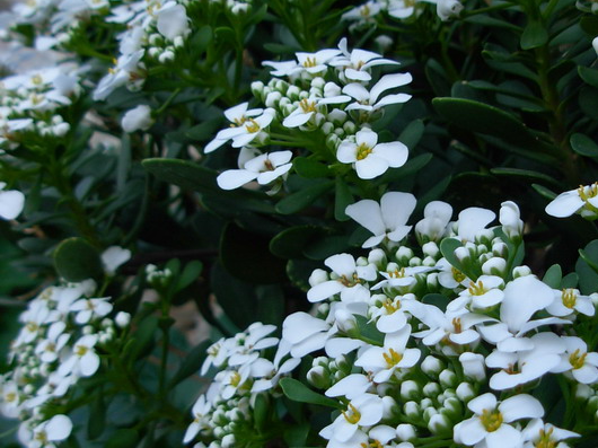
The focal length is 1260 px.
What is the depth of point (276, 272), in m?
0.294
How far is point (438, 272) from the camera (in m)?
0.234
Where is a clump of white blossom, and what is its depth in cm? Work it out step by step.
Position in the image: (315, 117)
Edge pixels: (207, 151), (410, 81)
Apparent size = sqrt((410 - 207)**2 + (151 - 81)**2) = 215 px
True size ~ 4.3 cm
Depth = focal length * true size / apparent size = 1260 * 4.3 / 215 = 25.2 cm
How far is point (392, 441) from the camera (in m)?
0.217
